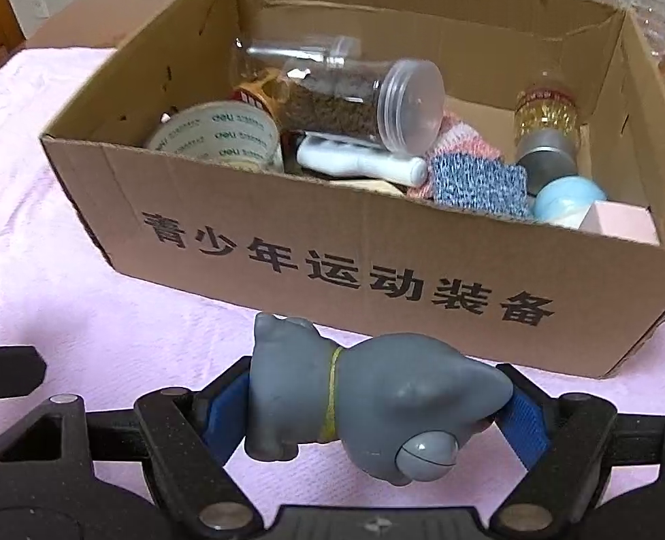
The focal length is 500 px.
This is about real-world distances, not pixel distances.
Operator: Kindly provide the distance between the point at [173, 411] and the point at [323, 142].
Robot: ~9.3 inches
Operator: Please report the distance between the lens and the point at [333, 250].
Robot: ~8.1 inches
Operator: The point at [576, 377] is how far from the camera?
Robot: ~9.2 inches
Operator: Give me the range from the camera to the point at [336, 217].
Robot: ~7.3 inches
Operator: Is the point at [173, 411] located more distant from the camera compared to the point at [323, 142]? Answer yes or no.
Robot: no
Operator: I want the depth gap: how far behind the point at [266, 436] is the point at [93, 196]?
Robot: ~4.2 inches
Operator: Estimate, in the real 3D scene, the distance from the point at [93, 196] to the point at [333, 250].
Robot: ~4.8 inches
Operator: Could you work out the distance between the point at [266, 436] and the point at [336, 217]?
Robot: ~3.6 inches
